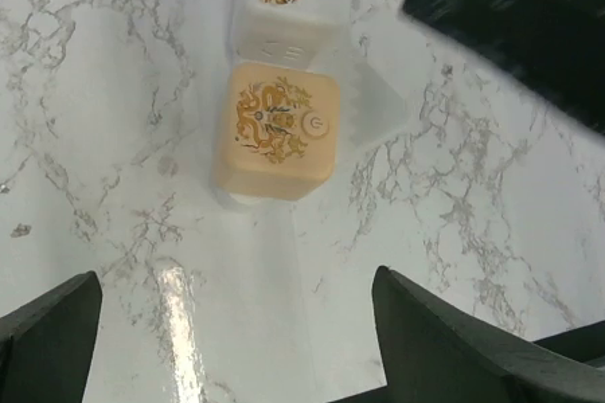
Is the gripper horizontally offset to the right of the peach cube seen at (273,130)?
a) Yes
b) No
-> b)
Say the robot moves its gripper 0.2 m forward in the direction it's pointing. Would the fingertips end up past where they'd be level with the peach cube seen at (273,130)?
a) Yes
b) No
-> a)
